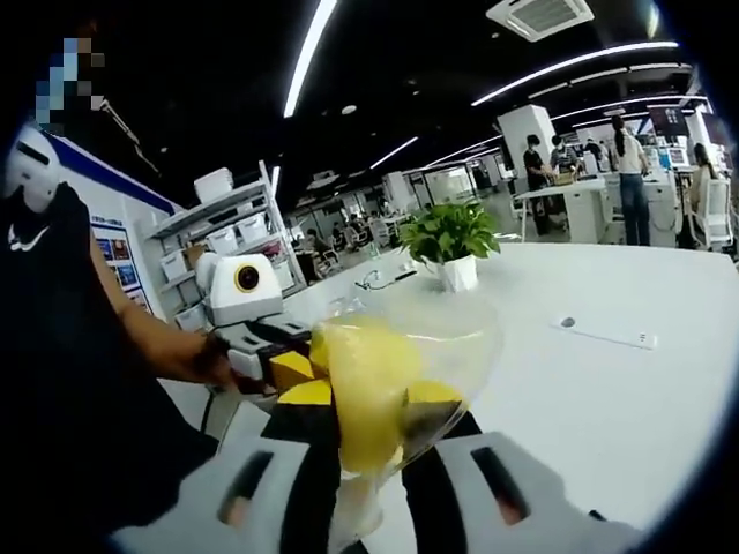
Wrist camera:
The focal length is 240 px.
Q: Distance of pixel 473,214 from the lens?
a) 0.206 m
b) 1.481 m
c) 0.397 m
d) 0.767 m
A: d)
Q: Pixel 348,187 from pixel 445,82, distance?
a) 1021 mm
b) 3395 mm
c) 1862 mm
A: b)
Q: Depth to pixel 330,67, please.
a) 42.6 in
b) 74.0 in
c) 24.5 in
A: b)
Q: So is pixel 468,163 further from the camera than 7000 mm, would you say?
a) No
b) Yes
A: a)
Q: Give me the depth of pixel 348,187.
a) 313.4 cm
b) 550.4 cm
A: b)
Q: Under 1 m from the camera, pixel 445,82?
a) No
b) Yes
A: a)
